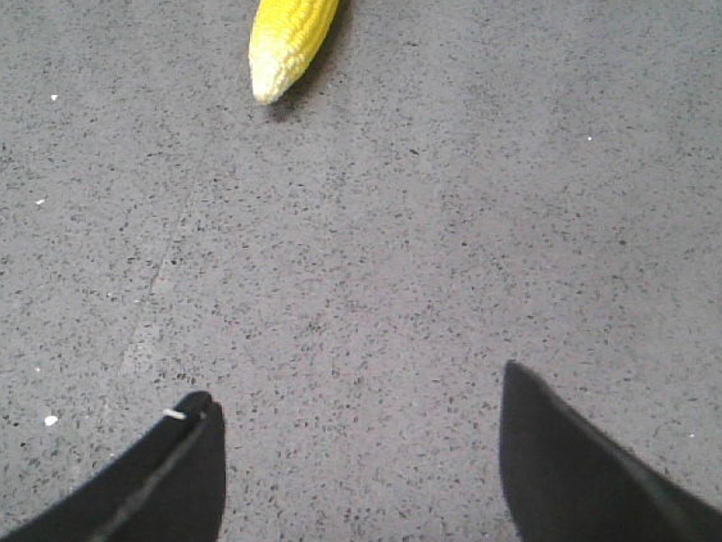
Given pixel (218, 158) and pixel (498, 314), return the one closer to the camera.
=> Pixel (498, 314)
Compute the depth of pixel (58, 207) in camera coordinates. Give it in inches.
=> 13.4 in
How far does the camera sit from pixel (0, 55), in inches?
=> 16.7 in
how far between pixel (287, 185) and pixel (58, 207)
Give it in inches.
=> 4.9 in
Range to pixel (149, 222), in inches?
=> 13.3 in
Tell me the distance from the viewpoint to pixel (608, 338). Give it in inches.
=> 11.7 in
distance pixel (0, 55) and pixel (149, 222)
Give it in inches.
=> 7.7 in
